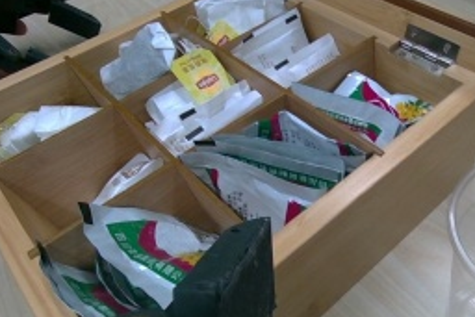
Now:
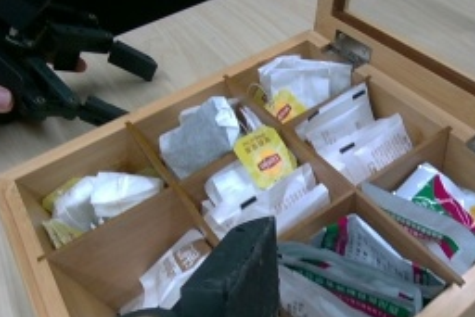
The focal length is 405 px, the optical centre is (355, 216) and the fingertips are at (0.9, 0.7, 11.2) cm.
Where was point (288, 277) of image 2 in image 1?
[224, 165]
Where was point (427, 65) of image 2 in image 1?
out of view
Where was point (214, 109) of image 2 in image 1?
[150, 34]
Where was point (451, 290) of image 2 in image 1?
[372, 159]
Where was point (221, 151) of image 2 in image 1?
[160, 72]
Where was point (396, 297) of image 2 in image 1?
[321, 168]
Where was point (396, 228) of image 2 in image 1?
[323, 119]
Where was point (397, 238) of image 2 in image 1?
[324, 124]
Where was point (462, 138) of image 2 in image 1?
[386, 44]
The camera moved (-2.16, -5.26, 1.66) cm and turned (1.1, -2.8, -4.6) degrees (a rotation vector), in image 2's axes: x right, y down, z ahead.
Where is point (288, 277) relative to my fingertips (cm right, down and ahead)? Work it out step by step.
Match in image 1: (224, 165)
Lens distortion: small
With the camera's turn undone = (224, 165) rotated by (-1.1, 2.8, 4.6) degrees = (250, 164)
Shift in y = 164 - 277 = -113 px
Pixels from centre = 164 - 216 = -52 px
Depth = (focal length · move down - pixels from centre · move ahead) / shift = (405 · (-5.26) - (-52) · 1.66) / (-113) = (-2130.3 - (-86.32)) / (-113) = -2043.98 / (-113) = 18.1 cm
Right of the camera = (x - centre x) · depth / focal length = (288 - 355) · 18.1 / 405 = -3.0 cm
Down from the camera = (y - centre y) · depth / focal length = (277 - 216) · 18.1 / 405 = 2.7 cm
Offset = (right, down, depth) - fingertips = (-3.0, 2.7, 18.1) - (0.9, 0.7, 11.2) = (-3.9, 2.0, 6.9) cm
Between the fingers? no
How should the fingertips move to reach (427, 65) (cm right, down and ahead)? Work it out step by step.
Match in image 1: out of view, so can't triangulate
Depth ≈ 24.5 cm
Right of the camera = (x - centre x) · depth / focal length = (427 - 355) · 24.5 / 405 = 4.4 cm
Down from the camera = (y - centre y) · depth / focal length = (65 - 216) · 24.5 / 405 = -9.1 cm
Offset = (right, down, depth) - fingertips = (4.4, -9.1, 24.5) - (0.9, 0.7, 11.2) = (3.5, -9.8, 13.3) cm
Between the fingers? no
